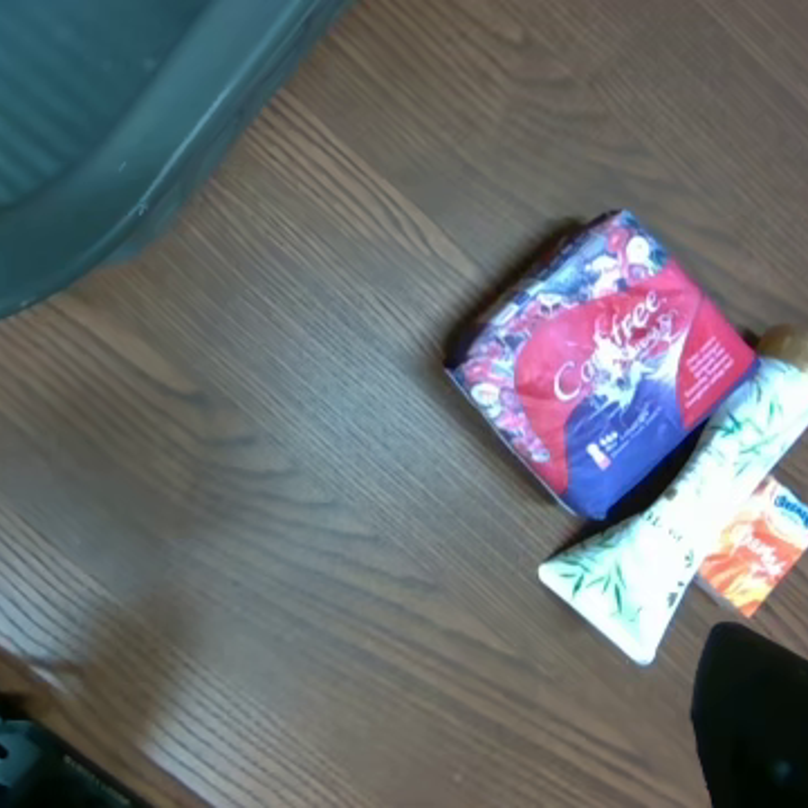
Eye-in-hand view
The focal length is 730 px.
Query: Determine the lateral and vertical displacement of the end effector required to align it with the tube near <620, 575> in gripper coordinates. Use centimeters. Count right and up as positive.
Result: [17.6, -19.0]
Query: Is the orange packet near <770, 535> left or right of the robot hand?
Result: right
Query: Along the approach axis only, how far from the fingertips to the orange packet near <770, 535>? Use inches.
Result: 11.0
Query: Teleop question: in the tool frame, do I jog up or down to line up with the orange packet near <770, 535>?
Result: down
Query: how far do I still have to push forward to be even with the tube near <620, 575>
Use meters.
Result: 0.250
